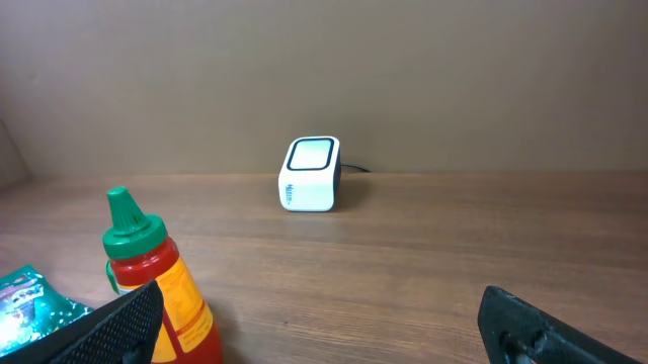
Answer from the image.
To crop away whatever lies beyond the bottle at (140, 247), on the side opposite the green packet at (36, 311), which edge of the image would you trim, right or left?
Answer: right
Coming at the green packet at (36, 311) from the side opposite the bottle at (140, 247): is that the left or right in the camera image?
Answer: left
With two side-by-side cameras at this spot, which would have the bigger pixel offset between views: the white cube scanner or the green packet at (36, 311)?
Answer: the green packet
